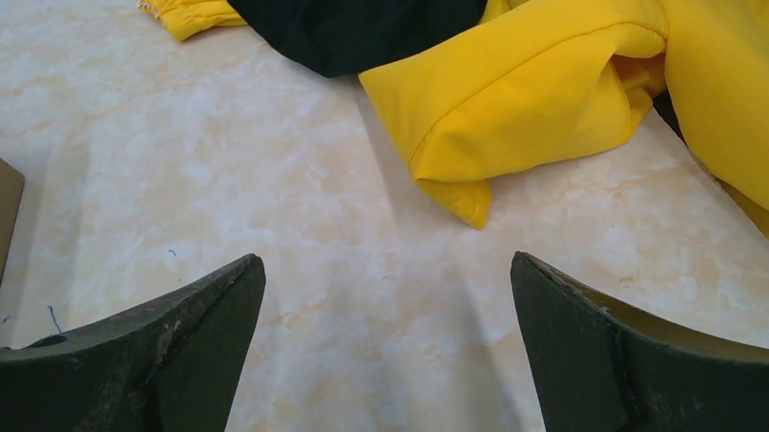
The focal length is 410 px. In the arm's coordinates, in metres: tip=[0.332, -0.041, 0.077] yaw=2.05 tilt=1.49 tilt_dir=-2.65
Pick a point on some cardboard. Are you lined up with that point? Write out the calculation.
Cardboard: pixel (10, 179)
Spot straight below the gripper: (403, 325)
Offset right in the picture ≈ -0.250 m
Offset up in the picture ≈ 0.096 m
Picture right, in the arm's axes = (cos(yaw), sin(yaw)) = (cos(2.05), sin(2.05)) = (-0.461, 0.887)
Picture up, in the arm's axes = (-sin(yaw), cos(yaw)) = (-0.887, -0.461)
Move = offset right × picture right + offset up × picture up = -0.250 × (-0.461, 0.887) + 0.096 × (-0.887, -0.461) = (0.030, -0.266) m
New position = tip + move = (0.332, -0.041) + (0.030, -0.266) = (0.362, -0.307) m
Length of the move = √(0.030² + (-0.266)²) = 0.268 m
Lined up (within 0.02 m)? 0.268 ≥ 0.02, so no
